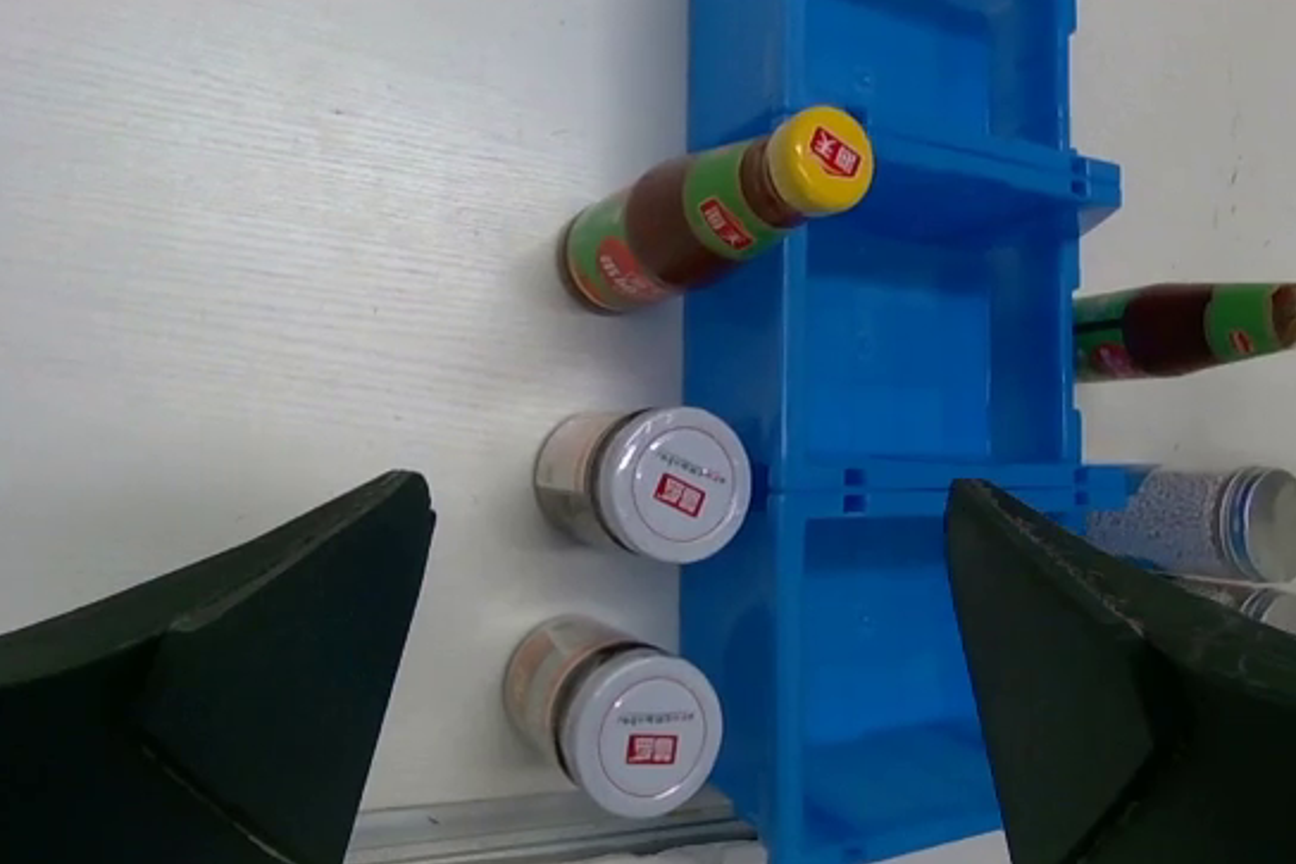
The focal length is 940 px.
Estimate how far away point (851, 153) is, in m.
0.291
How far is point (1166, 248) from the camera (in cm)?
65.8
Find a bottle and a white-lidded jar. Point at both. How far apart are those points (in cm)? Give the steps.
Bottle: at (711, 210), depth: about 32.5 cm
White-lidded jar: at (651, 484), depth: about 35.7 cm
Difference across the image: about 10.1 cm
Depth difference = 35.7 - 32.5 = 3.2 cm
Total distance = sqrt(difference across the image^2 + depth difference^2) = sqrt(10.1^2 + 3.2^2) = 10.6 cm
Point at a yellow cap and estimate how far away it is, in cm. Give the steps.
Pixel: (820, 146)
Opposite edges: (774, 185), (868, 138)
Size in the image = sqrt((868 - 774)^2 + (185 - 138)^2) = 105 px
Actual size: about 3.3 cm
Distance from the camera = focal length * actual size / size in the image = 940 * 3.3 / 105 = 29.5 cm
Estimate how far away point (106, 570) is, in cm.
35.2
